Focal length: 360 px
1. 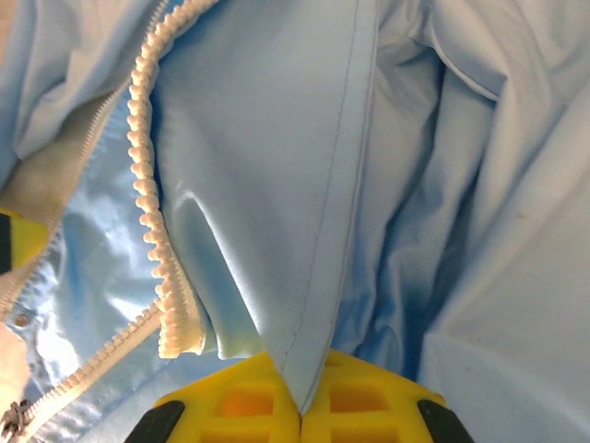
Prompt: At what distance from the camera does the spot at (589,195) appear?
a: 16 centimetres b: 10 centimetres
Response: a

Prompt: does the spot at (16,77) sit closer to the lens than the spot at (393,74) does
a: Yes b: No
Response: b

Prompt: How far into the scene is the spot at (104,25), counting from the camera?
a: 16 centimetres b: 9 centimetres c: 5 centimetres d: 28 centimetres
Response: d

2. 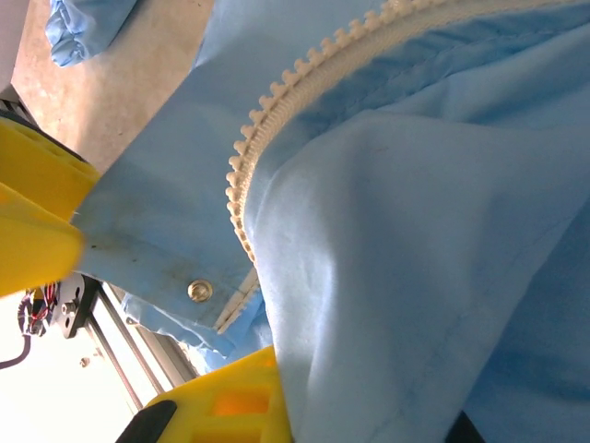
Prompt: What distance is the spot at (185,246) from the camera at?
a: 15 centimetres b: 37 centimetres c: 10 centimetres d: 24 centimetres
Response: a

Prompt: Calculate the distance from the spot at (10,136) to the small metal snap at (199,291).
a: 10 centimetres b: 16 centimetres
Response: a

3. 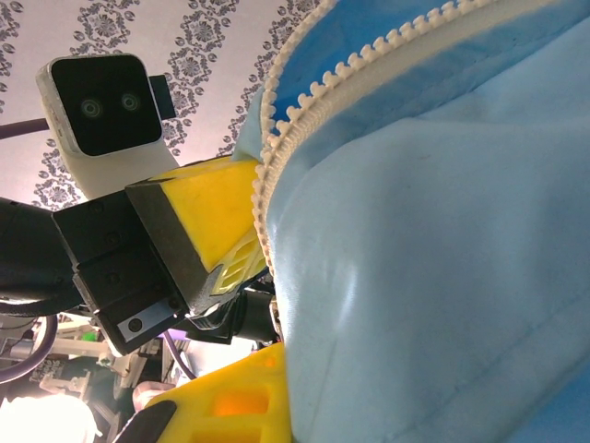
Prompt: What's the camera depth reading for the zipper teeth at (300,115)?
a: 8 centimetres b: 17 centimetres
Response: a

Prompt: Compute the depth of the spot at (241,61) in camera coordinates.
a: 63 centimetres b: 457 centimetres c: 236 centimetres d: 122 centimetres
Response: a

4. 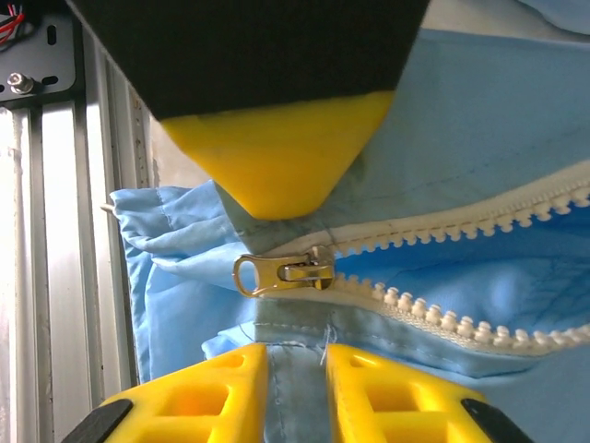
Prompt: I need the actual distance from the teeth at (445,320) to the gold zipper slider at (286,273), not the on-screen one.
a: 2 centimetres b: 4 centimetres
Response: b

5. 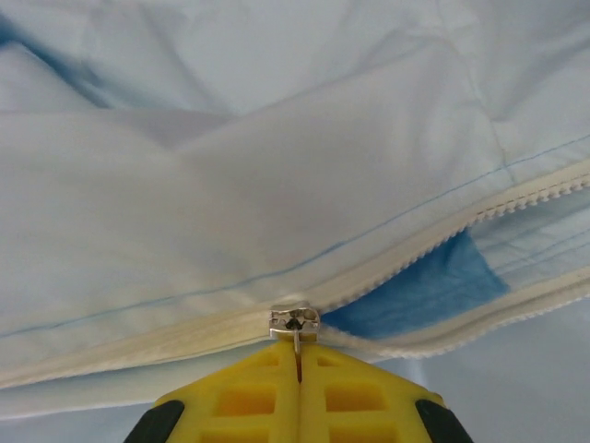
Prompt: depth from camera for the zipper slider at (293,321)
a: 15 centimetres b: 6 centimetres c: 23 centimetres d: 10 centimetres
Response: d

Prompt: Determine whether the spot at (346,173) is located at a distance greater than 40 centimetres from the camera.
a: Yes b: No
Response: b

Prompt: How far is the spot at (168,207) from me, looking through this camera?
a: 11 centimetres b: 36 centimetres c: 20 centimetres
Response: c

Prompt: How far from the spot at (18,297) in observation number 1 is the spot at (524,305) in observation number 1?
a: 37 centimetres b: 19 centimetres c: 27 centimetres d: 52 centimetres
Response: a

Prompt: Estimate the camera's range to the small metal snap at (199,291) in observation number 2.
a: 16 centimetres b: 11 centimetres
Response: a

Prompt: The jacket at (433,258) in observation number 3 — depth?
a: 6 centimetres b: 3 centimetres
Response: a

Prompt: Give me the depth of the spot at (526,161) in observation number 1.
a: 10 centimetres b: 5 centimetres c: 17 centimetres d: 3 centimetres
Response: c

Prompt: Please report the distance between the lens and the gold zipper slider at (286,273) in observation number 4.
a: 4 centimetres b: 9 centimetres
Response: b

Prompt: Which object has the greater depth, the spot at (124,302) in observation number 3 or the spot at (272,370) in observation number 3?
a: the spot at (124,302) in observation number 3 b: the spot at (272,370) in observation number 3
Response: a

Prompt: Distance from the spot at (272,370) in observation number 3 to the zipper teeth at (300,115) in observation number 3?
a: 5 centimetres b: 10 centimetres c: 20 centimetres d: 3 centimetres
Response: a

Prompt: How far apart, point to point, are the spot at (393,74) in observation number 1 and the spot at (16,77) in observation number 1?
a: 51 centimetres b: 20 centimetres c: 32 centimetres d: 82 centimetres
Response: c

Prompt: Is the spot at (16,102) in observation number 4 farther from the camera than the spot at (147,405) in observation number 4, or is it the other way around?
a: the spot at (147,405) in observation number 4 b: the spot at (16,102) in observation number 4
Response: b

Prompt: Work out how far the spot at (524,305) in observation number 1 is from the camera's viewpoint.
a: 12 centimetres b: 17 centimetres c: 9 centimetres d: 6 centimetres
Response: b

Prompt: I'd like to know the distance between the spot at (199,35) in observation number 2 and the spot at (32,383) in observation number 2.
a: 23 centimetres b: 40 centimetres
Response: b

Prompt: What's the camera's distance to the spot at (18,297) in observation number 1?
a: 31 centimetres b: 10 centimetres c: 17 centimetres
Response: a

